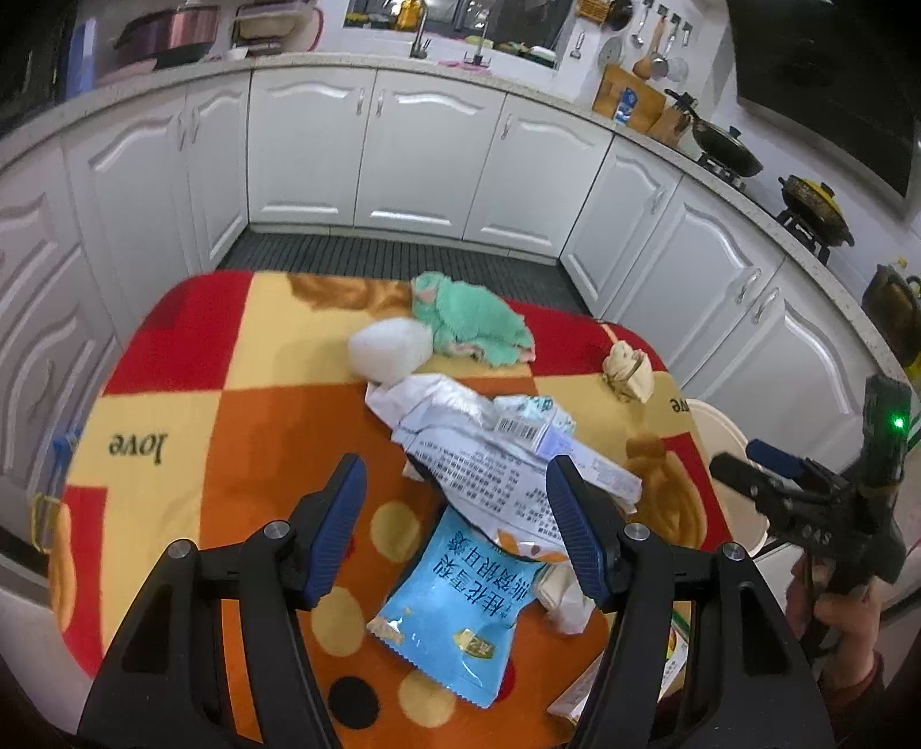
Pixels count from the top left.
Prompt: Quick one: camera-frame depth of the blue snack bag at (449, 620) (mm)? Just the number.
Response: 151

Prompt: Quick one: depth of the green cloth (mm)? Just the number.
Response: 267

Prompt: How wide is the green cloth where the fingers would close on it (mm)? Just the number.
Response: 56

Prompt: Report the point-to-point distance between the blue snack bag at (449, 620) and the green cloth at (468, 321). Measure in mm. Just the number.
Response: 203

